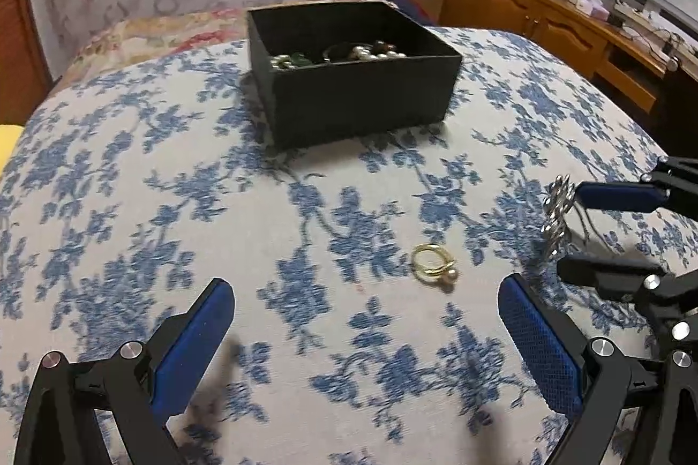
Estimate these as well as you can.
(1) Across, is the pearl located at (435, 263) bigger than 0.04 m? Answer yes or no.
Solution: No
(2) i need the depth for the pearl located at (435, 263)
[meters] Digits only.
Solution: 0.160
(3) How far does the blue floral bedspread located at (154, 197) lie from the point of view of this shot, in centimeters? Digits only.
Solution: 16.6
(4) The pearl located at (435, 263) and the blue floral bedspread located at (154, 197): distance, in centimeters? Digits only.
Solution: 16.4
